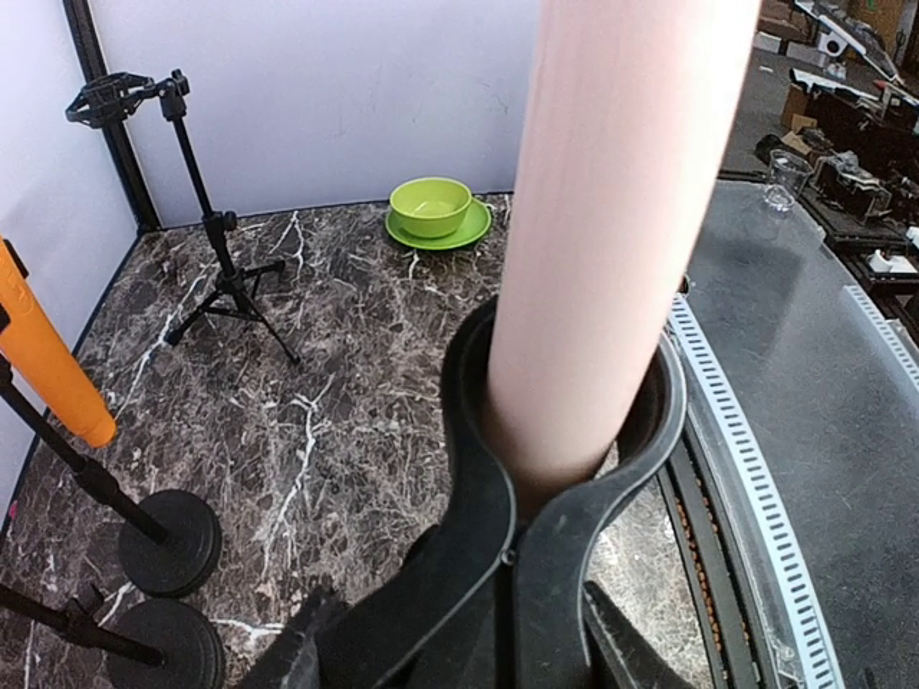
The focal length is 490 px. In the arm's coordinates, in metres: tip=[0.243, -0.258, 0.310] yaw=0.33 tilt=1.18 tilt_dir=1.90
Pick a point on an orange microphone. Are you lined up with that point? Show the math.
Orange microphone: at (33, 345)
Where the gripper would land if it went straight down: (459, 608)
Error right in the image ≈ -0.218 m
Error up in the image ≈ 0.112 m
Image right, in the arm's axes = (cos(yaw), sin(yaw)) = (cos(0.33), sin(0.33)) = (0.946, 0.324)
Image up, in the arm's axes = (-sin(yaw), cos(yaw)) = (-0.324, 0.946)
Move = error right × image right + error up × image up = -0.218 × (0.946, 0.324) + 0.112 × (-0.324, 0.946) = (-0.243, 0.035) m
Goal = tip + move = (0.243, -0.258) + (-0.243, 0.035) = (0.000, -0.223) m
Length of the move = √((-0.243)² + 0.035²) = 0.246 m
Lined up (within 0.02 m)? 0.246 ≥ 0.02, so no
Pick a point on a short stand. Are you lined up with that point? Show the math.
Short stand: at (170, 538)
Where the gripper would land if it went straight down: (459, 608)
Error right in the image ≈ -0.262 m
Error up in the image ≈ 0.110 m
Image right, in the arm's axes = (cos(yaw), sin(yaw)) = (cos(0.33), sin(0.33)) = (0.946, 0.324)
Image up, in the arm's axes = (-sin(yaw), cos(yaw)) = (-0.324, 0.946)
Move = error right × image right + error up × image up = -0.262 × (0.946, 0.324) + 0.110 × (-0.324, 0.946) = (-0.283, 0.019) m
Goal = tip + move = (0.243, -0.258) + (-0.283, 0.019) = (-0.040, -0.239) m
Length of the move = √((-0.283)² + 0.019²) = 0.284 m
Lined up (within 0.02 m)? 0.284 ≥ 0.02, so no
